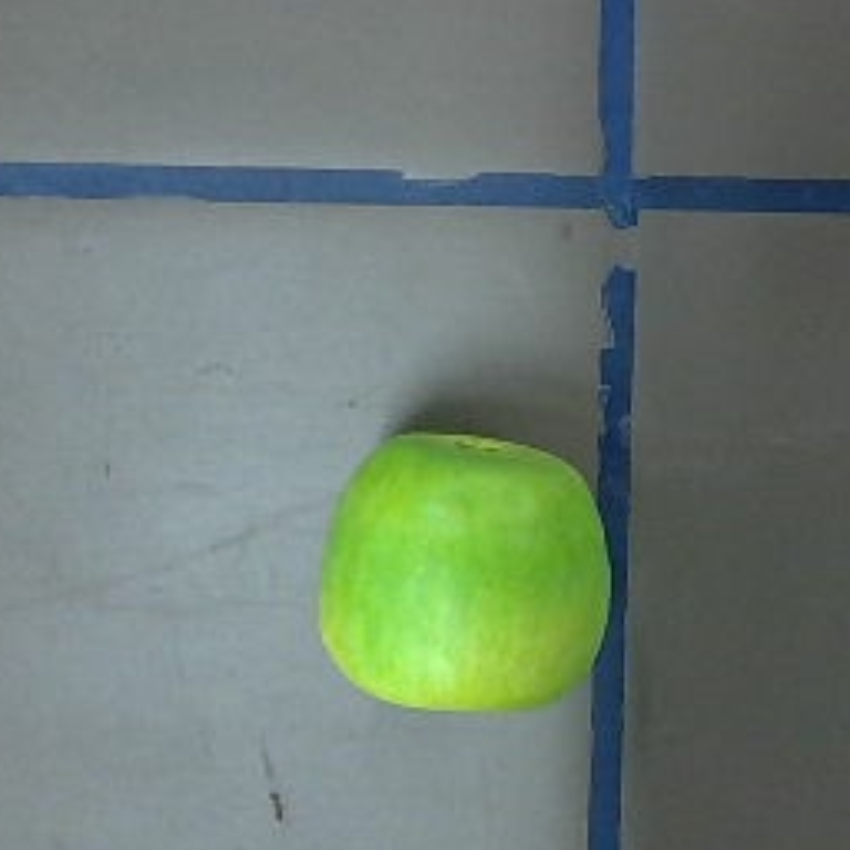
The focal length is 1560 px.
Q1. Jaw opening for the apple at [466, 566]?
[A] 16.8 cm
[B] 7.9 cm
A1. [B] 7.9 cm

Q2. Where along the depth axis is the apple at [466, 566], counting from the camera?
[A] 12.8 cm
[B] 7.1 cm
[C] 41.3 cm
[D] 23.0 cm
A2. [C] 41.3 cm

